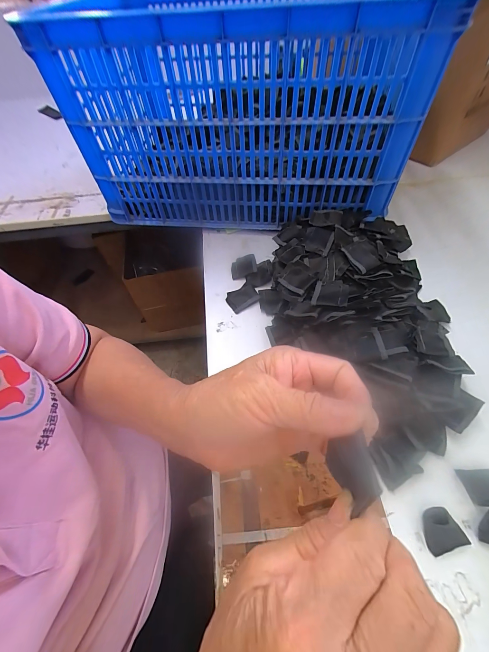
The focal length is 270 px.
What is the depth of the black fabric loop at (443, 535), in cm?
29.3
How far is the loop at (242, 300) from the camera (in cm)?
48.4
